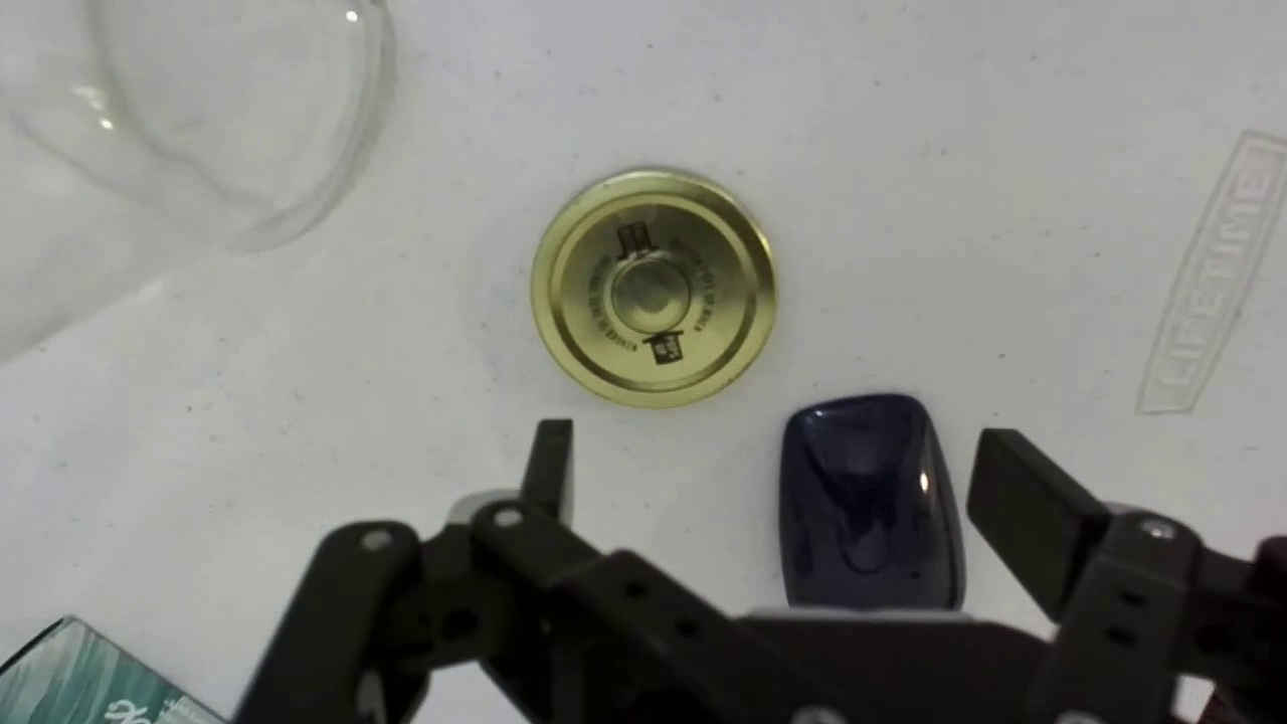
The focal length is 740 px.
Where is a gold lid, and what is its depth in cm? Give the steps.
Location: (655, 298)
Opposite edges: (532, 288), (774, 288)
Span in pixels = 774 - 532 = 242 px
Real span: about 6.5 cm
Depth = focal length * real span / span in pixels = 740 * 6.5 / 242 = 19.9 cm
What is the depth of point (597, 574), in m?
0.093
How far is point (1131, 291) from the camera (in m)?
0.196
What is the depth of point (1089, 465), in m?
0.216
